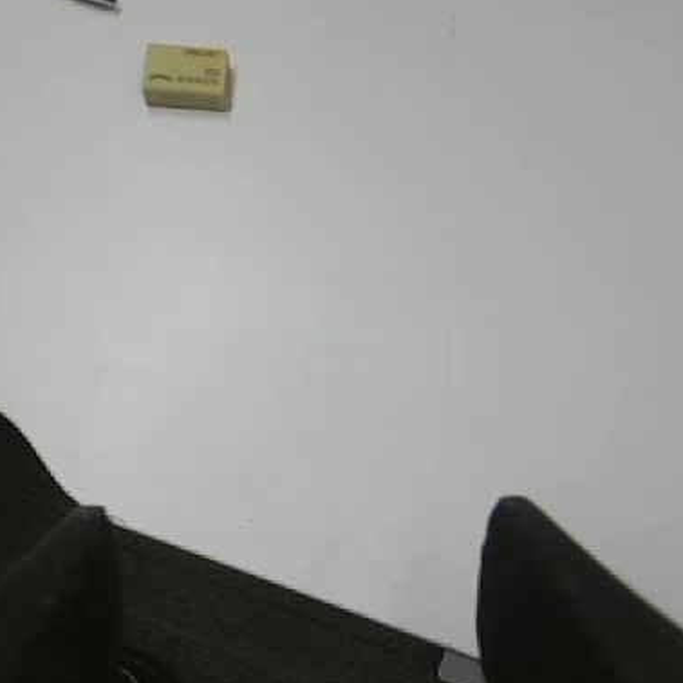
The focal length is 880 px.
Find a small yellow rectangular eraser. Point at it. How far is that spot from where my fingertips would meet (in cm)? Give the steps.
Where the fingertips would meet: at (305, 568), depth ~ 12.1 cm
Small yellow rectangular eraser: at (185, 76), depth ~ 34.1 cm
Forward = object depth - fingertip depth = 34.1 - 12.1 = 22.0 cm
Right of the fingertips ~ -4.8 cm
Down from the fingertips ~ -14.3 cm
Straight-line distance = sqrt(forward**2 + right**2 + down**2) = sqrt(22.0**2 + (-4.8)**2 + (-14.3)**2) = 26.7 cm
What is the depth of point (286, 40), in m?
0.359
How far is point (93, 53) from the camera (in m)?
0.355
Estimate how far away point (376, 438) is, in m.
0.313
